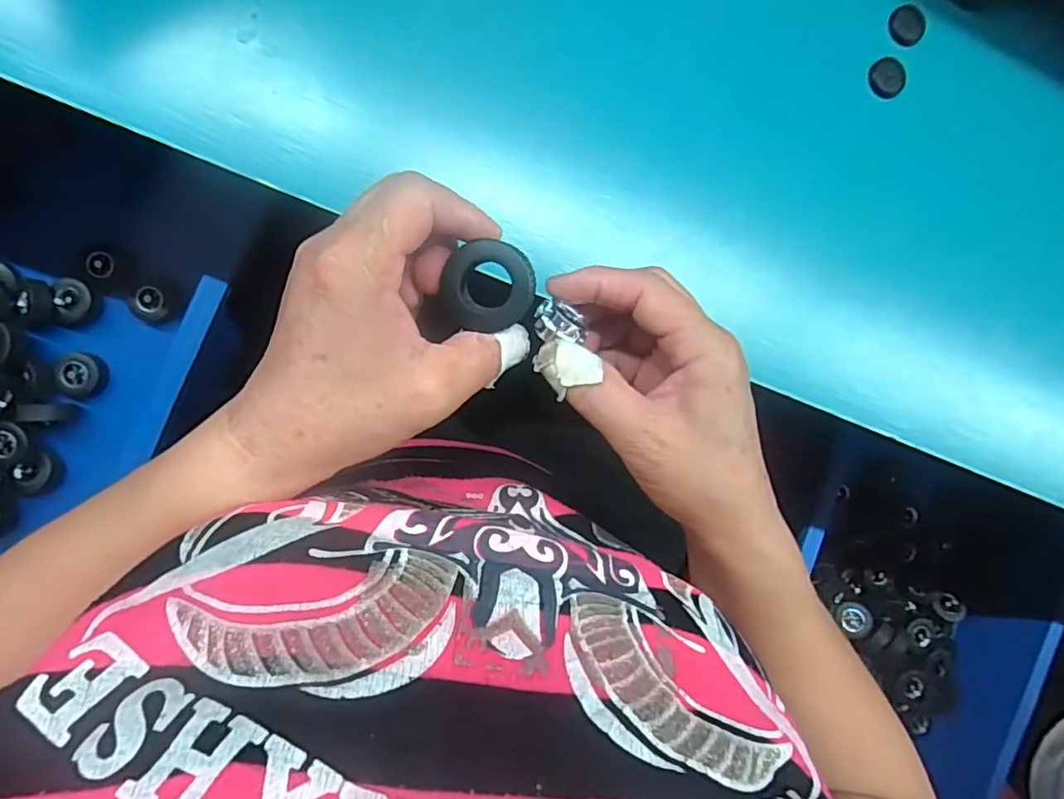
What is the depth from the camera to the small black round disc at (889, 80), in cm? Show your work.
Opposite edges: (886, 56), (886, 99)
Physical size across the line of sight ≈ 2.5 cm
Size in pixels = 99 − 56 = 43 px
Focal length ≈ 580 px
Depth = focal length × physical size / size in pixels = 580 × 2.5 / 43 = 33.7 cm
